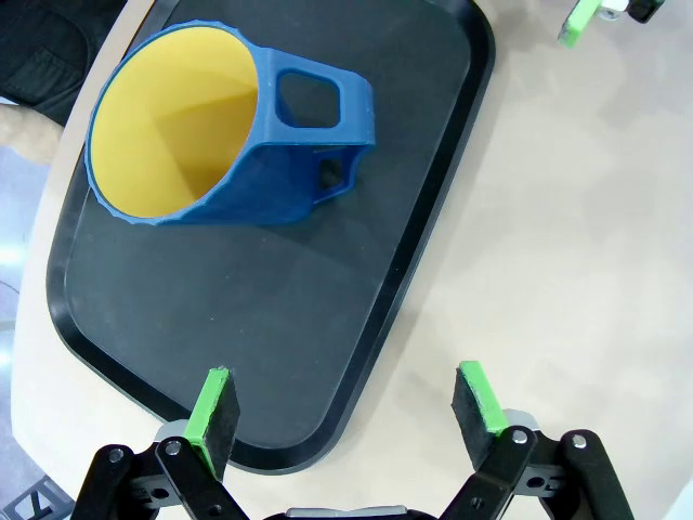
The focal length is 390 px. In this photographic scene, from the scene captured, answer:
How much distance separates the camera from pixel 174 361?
0.814ft

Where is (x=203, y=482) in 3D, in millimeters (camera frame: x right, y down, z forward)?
(-34, 52, 80)

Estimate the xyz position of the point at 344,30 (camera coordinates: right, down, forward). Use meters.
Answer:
(0.000, -0.156, 0.228)

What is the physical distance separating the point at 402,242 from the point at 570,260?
0.335 feet

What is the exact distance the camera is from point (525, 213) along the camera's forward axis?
212mm

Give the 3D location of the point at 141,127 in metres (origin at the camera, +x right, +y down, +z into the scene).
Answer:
(-0.083, -0.057, 0.138)

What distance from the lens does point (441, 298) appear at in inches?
8.69

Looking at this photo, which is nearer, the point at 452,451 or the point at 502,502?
the point at 502,502

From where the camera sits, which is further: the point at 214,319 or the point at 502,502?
the point at 214,319

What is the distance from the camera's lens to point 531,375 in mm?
210

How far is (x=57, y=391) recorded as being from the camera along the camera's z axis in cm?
27.7

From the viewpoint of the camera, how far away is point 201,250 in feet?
0.80

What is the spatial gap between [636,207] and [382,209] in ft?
0.54

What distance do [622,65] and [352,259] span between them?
0.23m

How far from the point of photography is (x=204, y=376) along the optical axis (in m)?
0.24

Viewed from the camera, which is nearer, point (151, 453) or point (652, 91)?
point (151, 453)

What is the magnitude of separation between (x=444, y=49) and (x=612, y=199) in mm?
141

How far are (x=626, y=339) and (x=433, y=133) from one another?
17.6 centimetres

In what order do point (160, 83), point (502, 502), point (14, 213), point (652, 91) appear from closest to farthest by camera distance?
point (502, 502) < point (160, 83) < point (652, 91) < point (14, 213)

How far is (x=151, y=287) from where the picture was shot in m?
0.25

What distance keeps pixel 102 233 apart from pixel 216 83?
18.3 centimetres

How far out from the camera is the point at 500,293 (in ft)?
0.70

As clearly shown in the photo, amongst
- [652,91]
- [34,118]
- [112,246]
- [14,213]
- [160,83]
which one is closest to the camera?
[160,83]
